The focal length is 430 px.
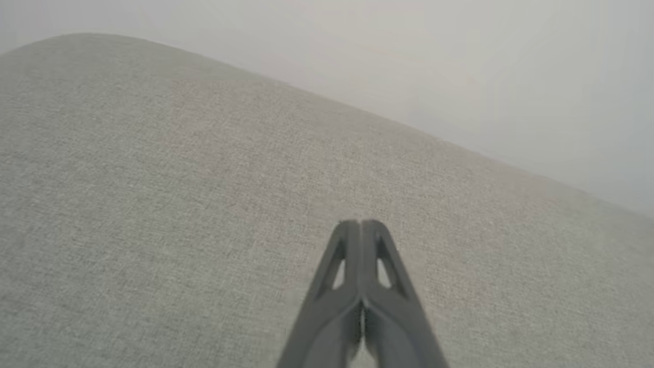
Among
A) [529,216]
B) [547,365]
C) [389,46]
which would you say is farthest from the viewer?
[389,46]

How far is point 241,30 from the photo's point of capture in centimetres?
64.5

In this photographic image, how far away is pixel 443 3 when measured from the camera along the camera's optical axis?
578mm

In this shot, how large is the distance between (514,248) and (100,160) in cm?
30.8

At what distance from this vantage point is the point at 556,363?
0.25 metres

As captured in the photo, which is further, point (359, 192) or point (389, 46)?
point (389, 46)

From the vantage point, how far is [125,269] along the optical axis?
0.23m

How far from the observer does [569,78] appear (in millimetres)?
611

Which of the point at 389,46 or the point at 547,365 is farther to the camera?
the point at 389,46

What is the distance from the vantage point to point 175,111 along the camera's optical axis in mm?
370

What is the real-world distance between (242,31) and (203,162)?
0.39 meters

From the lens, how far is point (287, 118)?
0.41 meters

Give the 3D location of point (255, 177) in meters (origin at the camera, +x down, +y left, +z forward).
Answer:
(-0.006, 0.053, 0.322)

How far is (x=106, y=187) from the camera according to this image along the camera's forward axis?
0.909 ft

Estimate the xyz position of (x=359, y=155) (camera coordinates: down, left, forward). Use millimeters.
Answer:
(-27, -30, 384)

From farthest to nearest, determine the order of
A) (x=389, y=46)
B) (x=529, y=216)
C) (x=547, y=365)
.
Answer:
(x=389, y=46) → (x=529, y=216) → (x=547, y=365)

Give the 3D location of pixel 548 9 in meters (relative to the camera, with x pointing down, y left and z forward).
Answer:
(-0.253, -0.319, 0.559)

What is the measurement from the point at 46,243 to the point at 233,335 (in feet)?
0.36

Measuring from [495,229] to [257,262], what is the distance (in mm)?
195

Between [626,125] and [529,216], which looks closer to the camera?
[529,216]

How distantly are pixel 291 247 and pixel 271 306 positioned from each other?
4.6cm

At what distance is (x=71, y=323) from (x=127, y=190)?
0.315ft

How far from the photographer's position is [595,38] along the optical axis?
57.1 cm
